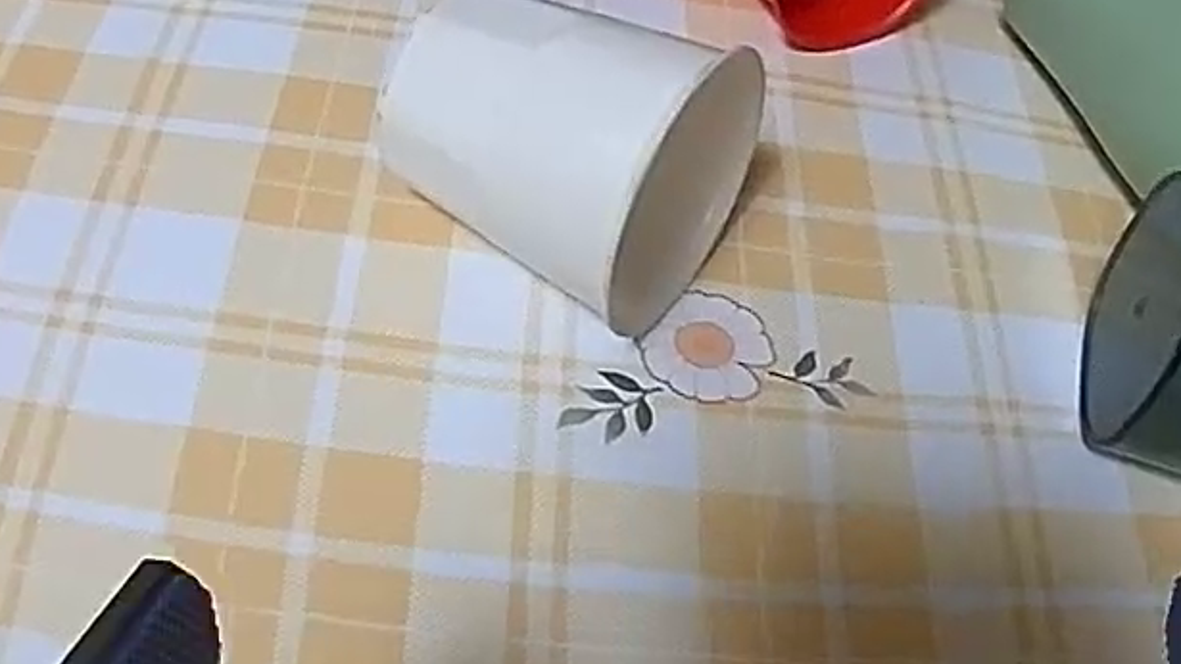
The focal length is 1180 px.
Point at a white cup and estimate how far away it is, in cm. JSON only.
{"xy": [592, 148], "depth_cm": 22.2}
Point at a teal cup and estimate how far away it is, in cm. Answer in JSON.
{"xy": [1168, 62], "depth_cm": 29.7}
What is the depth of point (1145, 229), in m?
0.268
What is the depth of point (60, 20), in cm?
28.4
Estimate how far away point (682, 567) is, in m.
0.228
